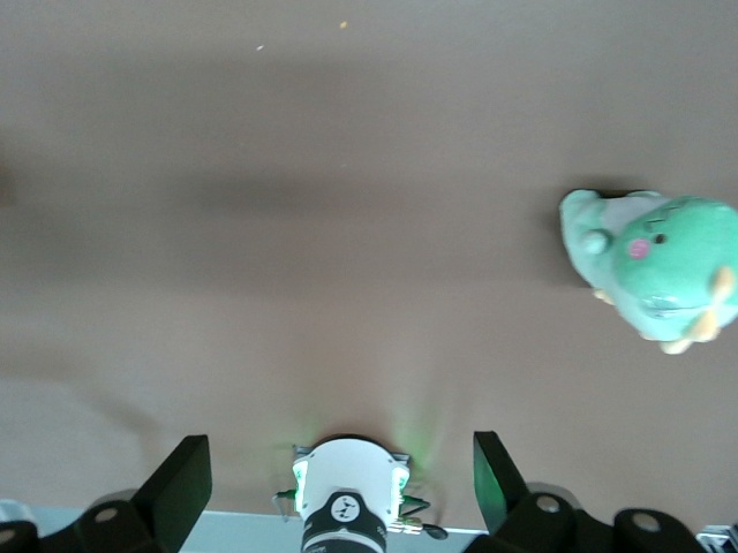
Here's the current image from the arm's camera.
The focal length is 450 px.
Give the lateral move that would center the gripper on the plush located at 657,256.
23.8cm to the right.
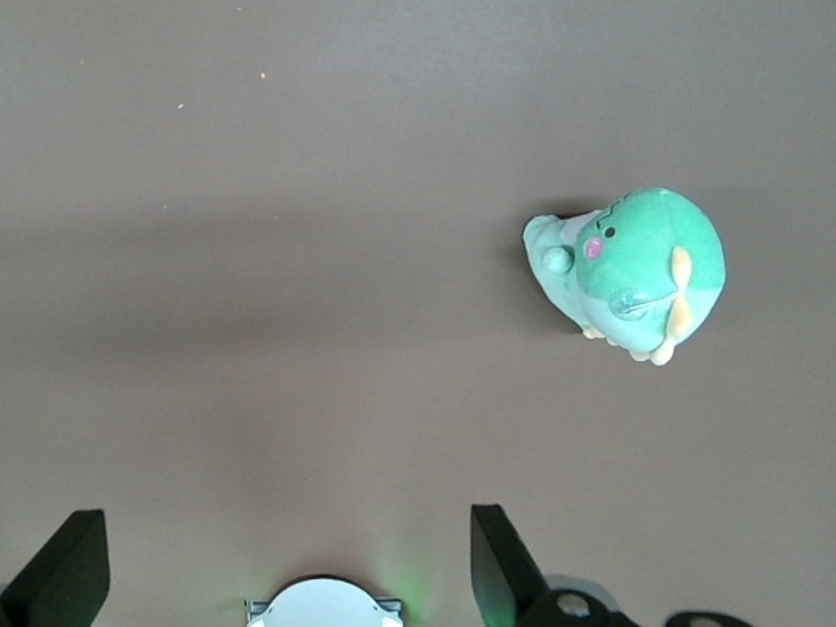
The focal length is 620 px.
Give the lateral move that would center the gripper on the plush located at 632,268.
23.2cm to the right.
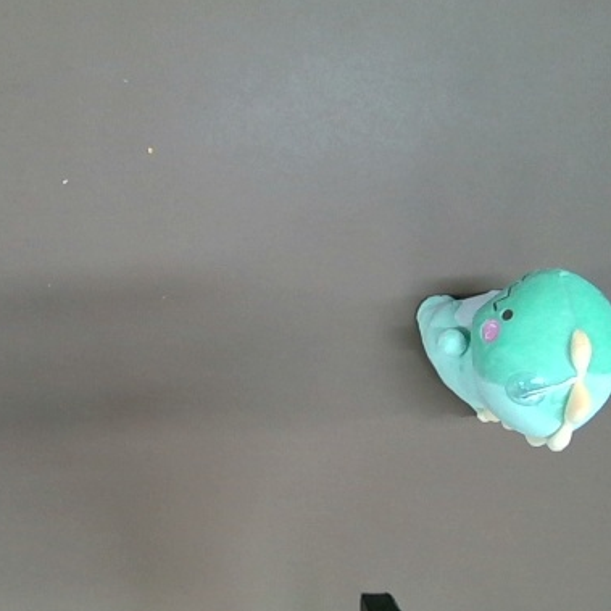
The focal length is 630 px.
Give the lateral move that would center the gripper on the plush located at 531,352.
23.3cm to the right.
